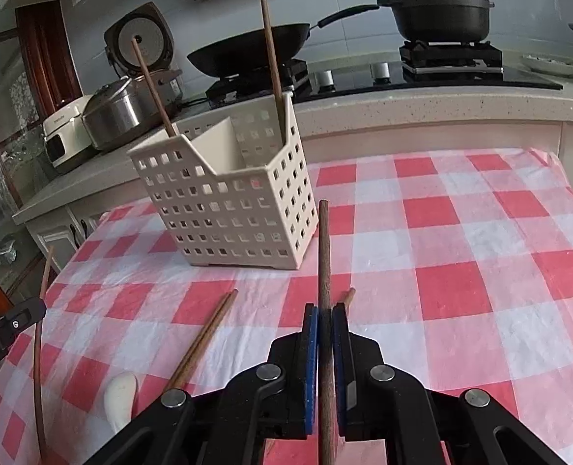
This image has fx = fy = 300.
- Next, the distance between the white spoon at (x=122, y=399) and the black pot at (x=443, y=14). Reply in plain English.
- The black pot at (x=443, y=14) lies at a distance from the white spoon at (x=122, y=399) of about 75.1 centimeters.
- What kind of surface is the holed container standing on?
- A red and white checked tablecloth
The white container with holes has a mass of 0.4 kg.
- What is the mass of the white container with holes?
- The white container with holes has a mass of 0.4 kg.
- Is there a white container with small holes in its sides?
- Yes, a white container with small holes in its sides is in view.
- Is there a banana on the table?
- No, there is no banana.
